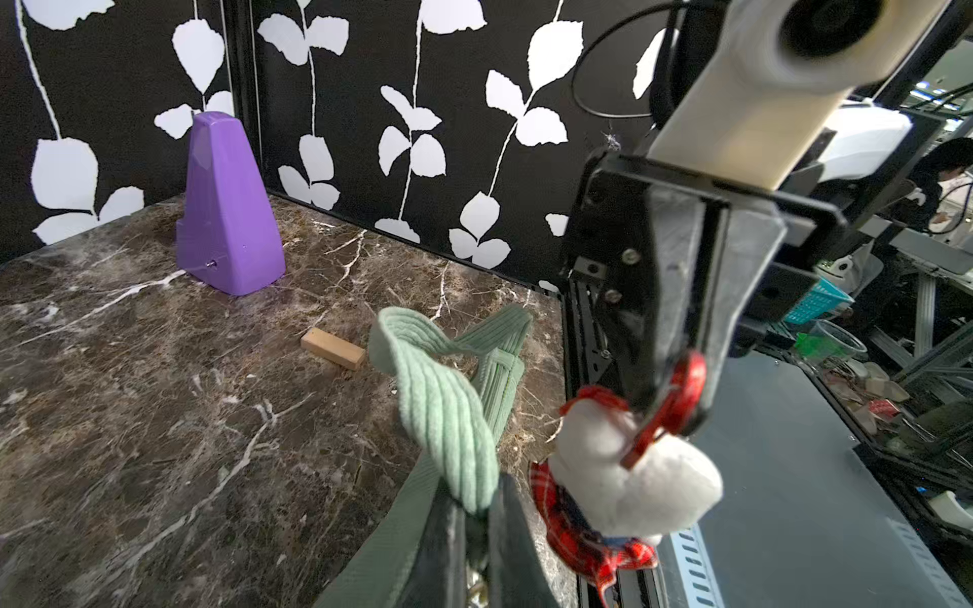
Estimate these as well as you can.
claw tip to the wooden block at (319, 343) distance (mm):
382
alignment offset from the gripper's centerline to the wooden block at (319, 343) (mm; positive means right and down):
-196, 153
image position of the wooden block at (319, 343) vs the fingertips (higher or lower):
higher
